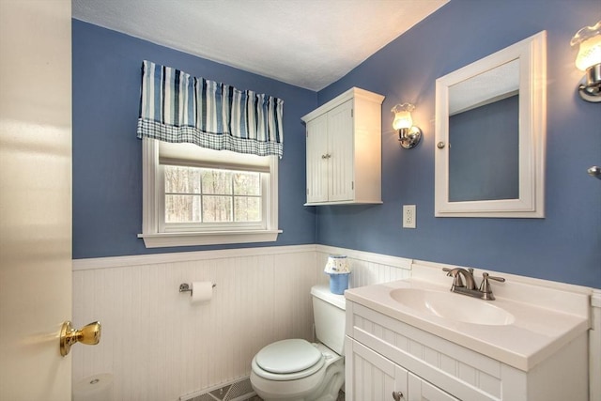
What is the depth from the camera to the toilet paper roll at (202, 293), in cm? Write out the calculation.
Opposite edges: (191, 292), (213, 292)
True span across the view ≈ 14.5 cm
Apparent span = 213 − 191 = 22 px
Focal length ≈ 260 px
Depth = focal length × true span ÷ apparent span = 260 × 14.5 ÷ 22 = 171.4 cm
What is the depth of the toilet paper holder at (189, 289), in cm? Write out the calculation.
Opposite edges: (179, 286), (215, 287)
True span across the view ≈ 24.0 cm
Apparent span = √((215 − 179)² + (287 − 286)²) = 36 px
Depth = focal length × true span ÷ apparent span = 260 × 24.0 ÷ 36 = 173.3 cm
